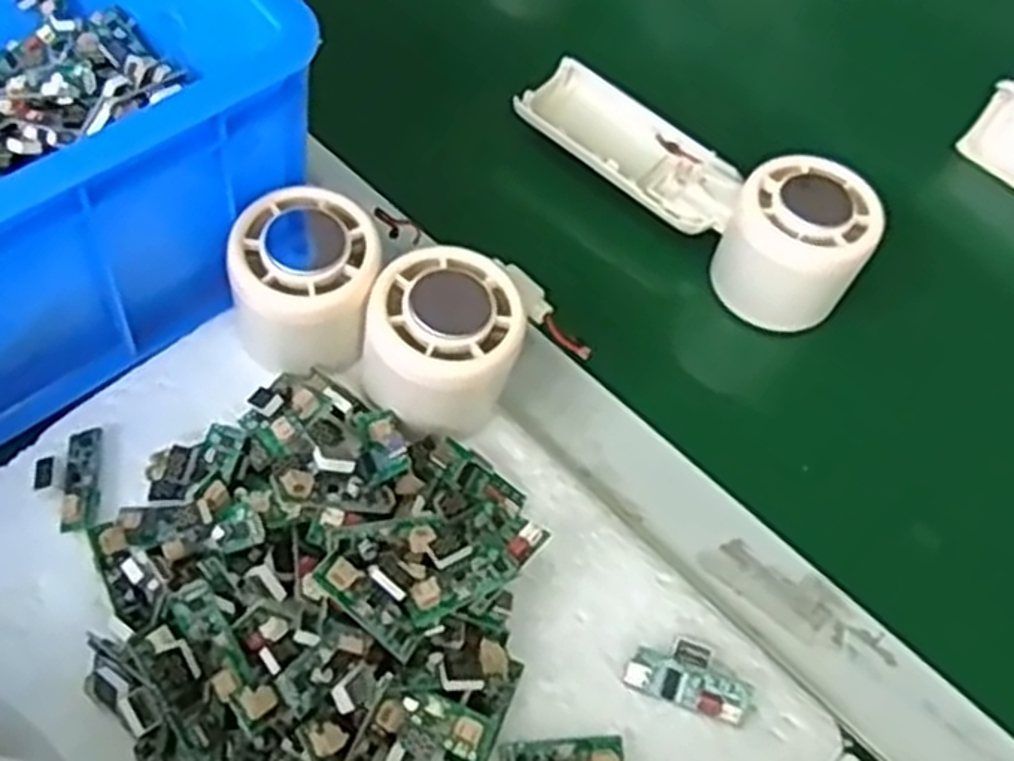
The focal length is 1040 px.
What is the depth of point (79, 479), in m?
0.379
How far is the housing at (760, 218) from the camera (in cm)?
46.2
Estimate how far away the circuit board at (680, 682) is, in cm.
35.0
